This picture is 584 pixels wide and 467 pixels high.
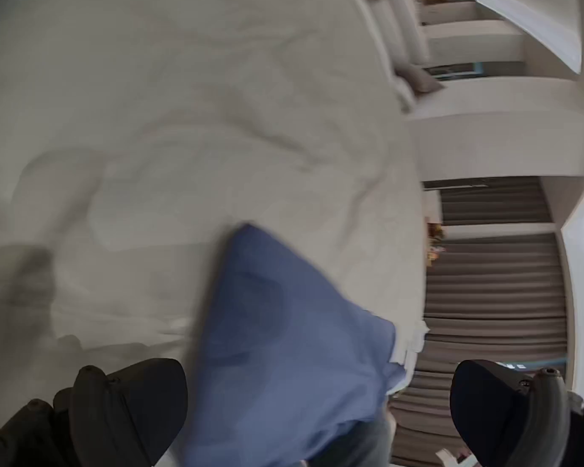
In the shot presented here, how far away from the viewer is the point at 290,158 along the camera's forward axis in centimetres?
20.1

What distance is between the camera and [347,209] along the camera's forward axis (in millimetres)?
303

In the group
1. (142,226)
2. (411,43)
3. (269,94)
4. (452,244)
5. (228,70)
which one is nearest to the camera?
(142,226)

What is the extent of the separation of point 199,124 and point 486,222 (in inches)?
154.46

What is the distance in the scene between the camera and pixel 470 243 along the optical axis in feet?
9.25

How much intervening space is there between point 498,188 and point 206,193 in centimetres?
435.2

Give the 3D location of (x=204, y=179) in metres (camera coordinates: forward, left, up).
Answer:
(0.132, 0.050, 0.031)

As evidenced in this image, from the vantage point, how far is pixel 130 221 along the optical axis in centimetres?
9.7

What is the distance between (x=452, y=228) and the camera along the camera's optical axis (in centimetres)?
297.5

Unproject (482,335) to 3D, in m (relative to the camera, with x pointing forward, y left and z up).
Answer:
(2.152, -2.332, -1.259)

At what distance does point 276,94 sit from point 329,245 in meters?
0.16

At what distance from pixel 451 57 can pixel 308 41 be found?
3.86 meters

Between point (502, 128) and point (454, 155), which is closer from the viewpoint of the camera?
point (502, 128)

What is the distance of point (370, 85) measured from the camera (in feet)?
1.55

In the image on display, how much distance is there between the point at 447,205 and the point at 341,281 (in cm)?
382.3

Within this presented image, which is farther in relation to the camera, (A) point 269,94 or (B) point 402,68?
(B) point 402,68

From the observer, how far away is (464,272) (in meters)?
2.67

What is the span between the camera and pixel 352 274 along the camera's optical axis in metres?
0.32

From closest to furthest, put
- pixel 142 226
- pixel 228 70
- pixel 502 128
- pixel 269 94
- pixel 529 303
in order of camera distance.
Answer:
pixel 142 226
pixel 228 70
pixel 269 94
pixel 502 128
pixel 529 303

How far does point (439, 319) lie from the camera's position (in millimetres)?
2579

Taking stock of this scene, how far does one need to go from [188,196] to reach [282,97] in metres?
0.13

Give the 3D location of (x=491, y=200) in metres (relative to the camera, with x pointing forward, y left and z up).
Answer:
(2.852, -3.072, 0.574)

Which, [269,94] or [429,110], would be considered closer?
[269,94]
